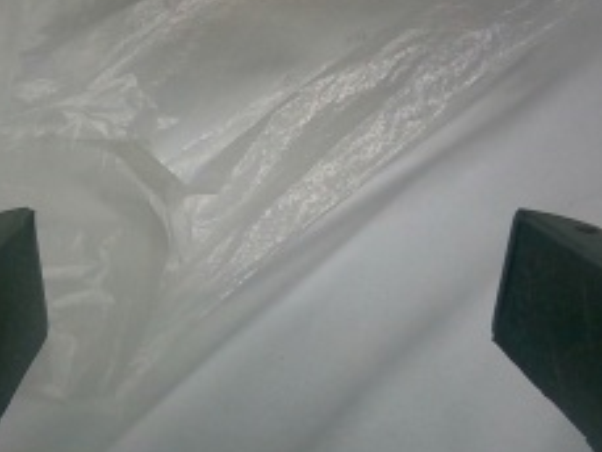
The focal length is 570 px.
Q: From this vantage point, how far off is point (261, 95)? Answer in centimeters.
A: Roughly 22.0cm.
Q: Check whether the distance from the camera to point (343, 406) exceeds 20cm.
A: No.
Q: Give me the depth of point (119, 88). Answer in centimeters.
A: Roughly 22.0cm.
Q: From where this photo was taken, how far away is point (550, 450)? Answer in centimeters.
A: Roughly 12.7cm.
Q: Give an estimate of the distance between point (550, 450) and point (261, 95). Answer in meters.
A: Roughly 0.151m.
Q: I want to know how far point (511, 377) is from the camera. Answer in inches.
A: Roughly 5.5in.
